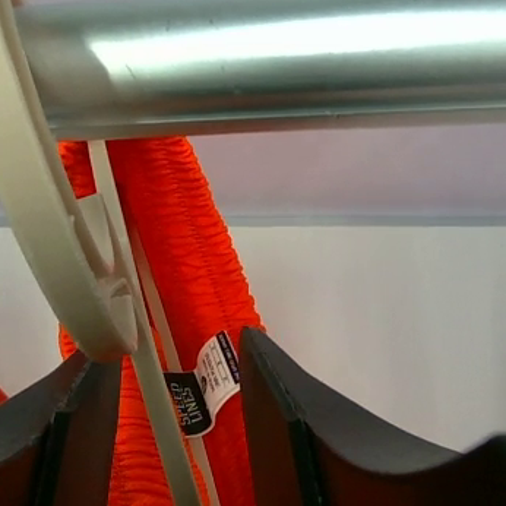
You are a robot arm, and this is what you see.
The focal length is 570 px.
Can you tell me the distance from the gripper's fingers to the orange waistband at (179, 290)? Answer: roughly 6.4 centimeters
